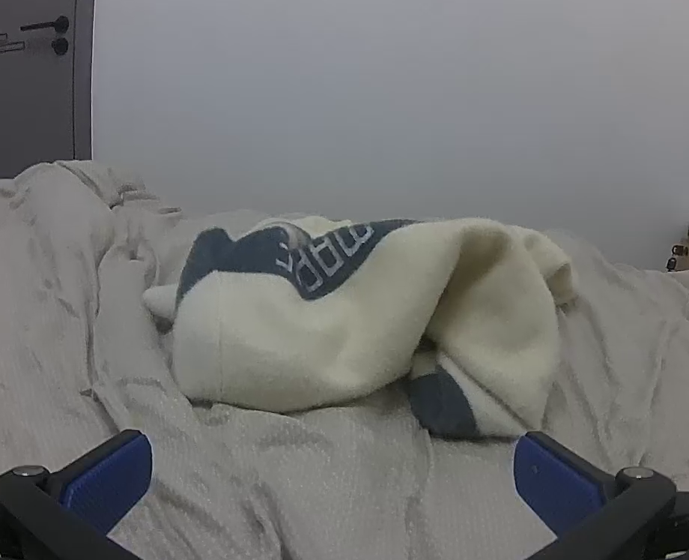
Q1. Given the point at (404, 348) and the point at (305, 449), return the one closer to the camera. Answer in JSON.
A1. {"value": "point at (305, 449)"}

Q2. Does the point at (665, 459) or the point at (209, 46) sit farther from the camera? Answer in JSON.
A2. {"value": "point at (209, 46)"}

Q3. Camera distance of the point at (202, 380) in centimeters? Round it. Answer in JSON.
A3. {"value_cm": 49}

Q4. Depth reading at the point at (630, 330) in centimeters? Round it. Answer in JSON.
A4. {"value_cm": 65}

